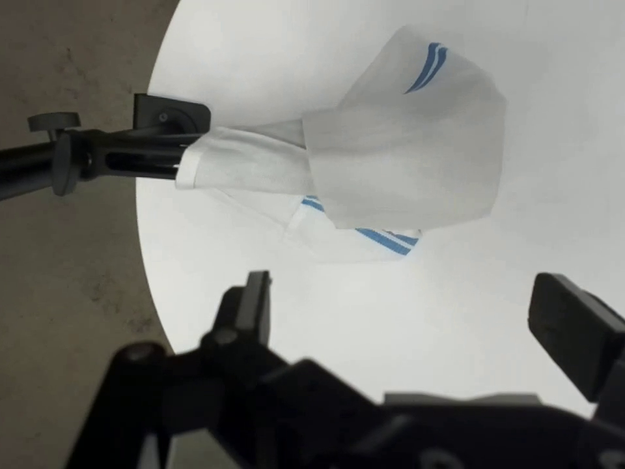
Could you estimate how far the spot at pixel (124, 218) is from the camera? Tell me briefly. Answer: Maybe 52.0 in.
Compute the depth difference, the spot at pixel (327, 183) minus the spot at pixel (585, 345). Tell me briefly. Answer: by 5.9 in
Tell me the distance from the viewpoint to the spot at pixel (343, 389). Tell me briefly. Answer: It's roughly 3.6 in from the lens.
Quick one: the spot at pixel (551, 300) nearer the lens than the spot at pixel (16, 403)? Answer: yep
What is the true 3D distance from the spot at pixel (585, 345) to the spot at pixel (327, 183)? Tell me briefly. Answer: 6.9 in
